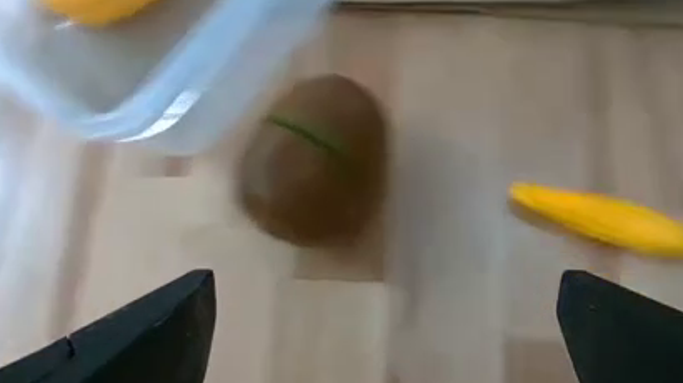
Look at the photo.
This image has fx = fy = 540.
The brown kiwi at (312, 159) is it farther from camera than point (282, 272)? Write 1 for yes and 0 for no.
0

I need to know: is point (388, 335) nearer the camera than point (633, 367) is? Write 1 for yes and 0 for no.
0

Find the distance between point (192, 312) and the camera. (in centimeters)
Looks like 9.1 centimeters.

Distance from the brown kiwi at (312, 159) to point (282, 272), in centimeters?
About 5.8 centimeters apart.

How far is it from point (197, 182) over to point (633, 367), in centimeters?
Roughly 19.8 centimeters in a straight line.

